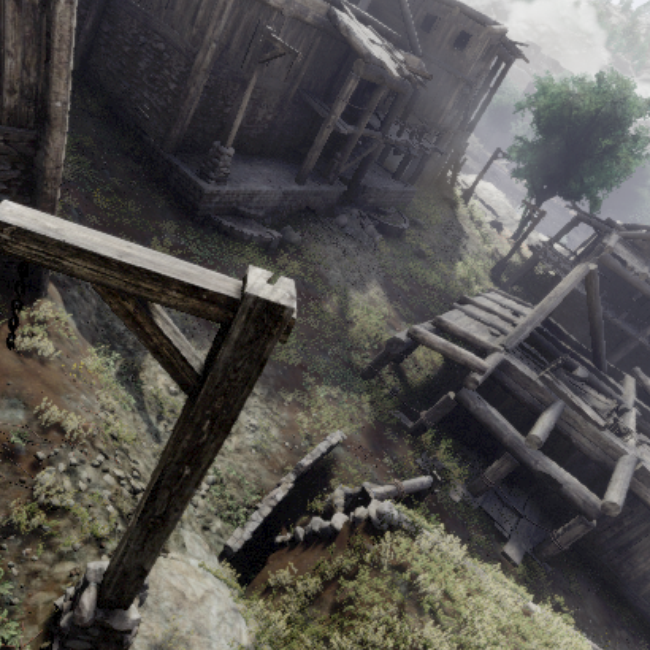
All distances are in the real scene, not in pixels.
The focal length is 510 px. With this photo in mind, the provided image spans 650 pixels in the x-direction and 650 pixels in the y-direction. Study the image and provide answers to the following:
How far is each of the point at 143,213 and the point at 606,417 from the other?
1604 cm

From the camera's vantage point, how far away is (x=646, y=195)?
69480 mm

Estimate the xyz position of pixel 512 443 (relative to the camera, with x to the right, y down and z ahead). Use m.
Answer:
(5.08, 3.22, 14.17)

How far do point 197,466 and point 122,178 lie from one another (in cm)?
1427

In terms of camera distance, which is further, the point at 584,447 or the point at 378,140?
the point at 378,140

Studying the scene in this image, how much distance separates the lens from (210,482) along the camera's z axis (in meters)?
10.1

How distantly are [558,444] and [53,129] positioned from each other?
15.3 metres

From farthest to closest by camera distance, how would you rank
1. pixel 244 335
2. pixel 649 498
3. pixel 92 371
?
1. pixel 649 498
2. pixel 92 371
3. pixel 244 335

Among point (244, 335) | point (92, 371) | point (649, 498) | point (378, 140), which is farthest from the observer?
point (378, 140)

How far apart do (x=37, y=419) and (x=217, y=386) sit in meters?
5.32

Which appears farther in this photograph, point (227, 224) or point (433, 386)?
point (433, 386)

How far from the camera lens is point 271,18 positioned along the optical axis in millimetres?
16469

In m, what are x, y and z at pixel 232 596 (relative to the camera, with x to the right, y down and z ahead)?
(-1.33, 3.85, 7.12)

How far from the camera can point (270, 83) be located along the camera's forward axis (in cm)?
1833

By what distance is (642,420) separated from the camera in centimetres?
2030

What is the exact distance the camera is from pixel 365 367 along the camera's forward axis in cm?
1643

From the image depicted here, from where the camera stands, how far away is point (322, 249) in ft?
67.9

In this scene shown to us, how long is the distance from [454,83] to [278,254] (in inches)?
732

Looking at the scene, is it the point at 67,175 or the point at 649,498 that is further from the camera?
the point at 649,498

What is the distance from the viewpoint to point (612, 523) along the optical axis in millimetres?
15277

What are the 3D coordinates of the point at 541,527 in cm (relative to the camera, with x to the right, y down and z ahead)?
(585, 551, 1422)

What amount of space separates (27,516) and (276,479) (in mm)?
6169

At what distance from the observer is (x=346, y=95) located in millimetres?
18699
